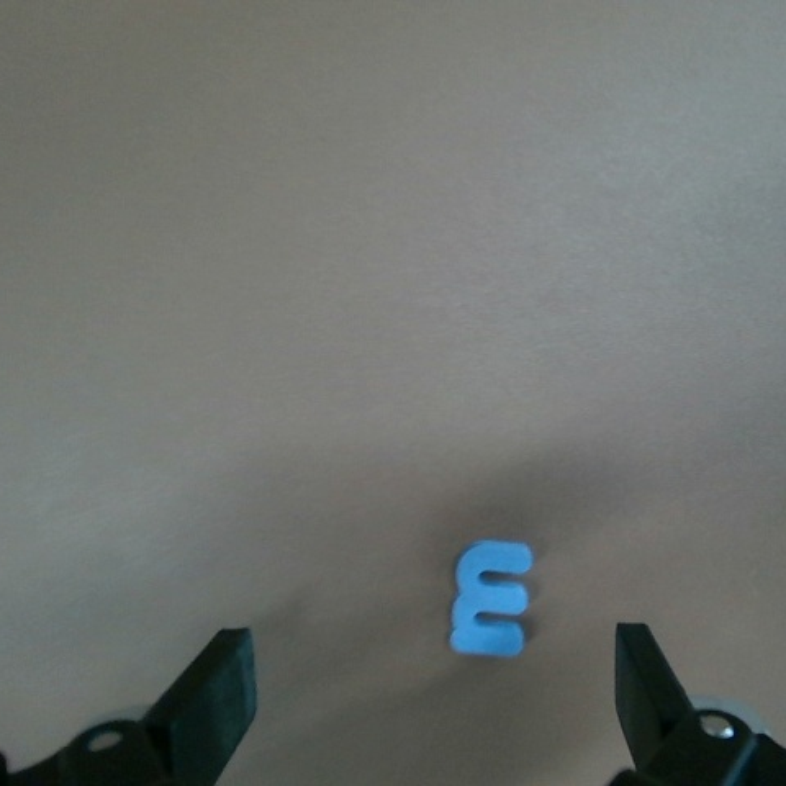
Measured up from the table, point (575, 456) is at 0.0 inches.
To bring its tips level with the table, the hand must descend 1.9 inches.
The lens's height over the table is 8.4 inches.
